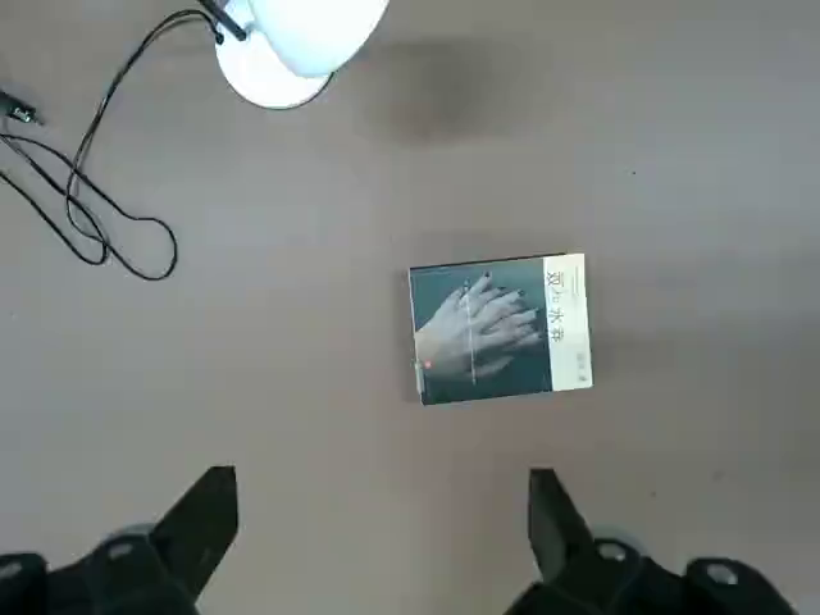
Determine whether the white desk lamp is within 10 cm of the end-effector fingertips. Write 1 for yes and 0 for no. Answer: 0
